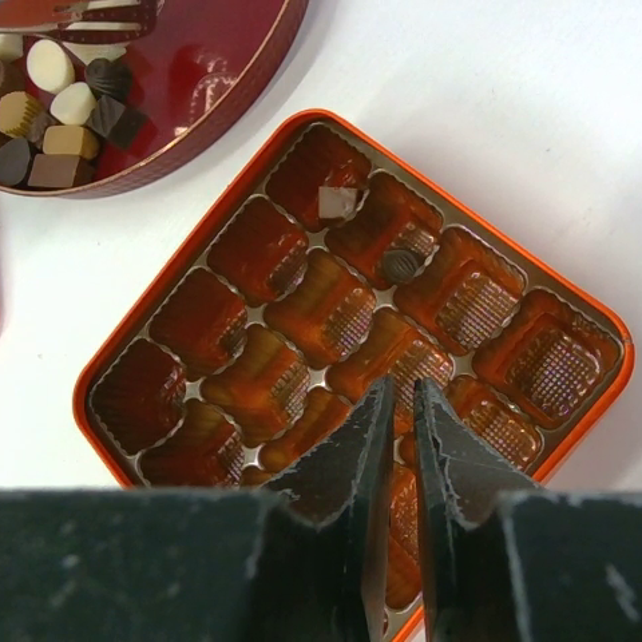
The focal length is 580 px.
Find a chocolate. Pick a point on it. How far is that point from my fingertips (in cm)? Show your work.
Where the fingertips would meet: at (401, 388), depth: about 15.0 cm
Chocolate: at (11, 166), depth: about 36.1 cm
Ahead = object depth - fingertip depth = 36.1 - 15.0 = 21.1 cm
Right of the fingertips: about -24.8 cm
Down from the fingertips: about -11.5 cm
Total distance = sqrt(ahead^2 + right^2 + down^2) = sqrt(21.1^2 + (-24.8)^2 + (-11.5)^2) = 34.5 cm
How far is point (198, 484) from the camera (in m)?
0.262
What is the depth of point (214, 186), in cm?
33.6
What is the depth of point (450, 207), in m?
0.230
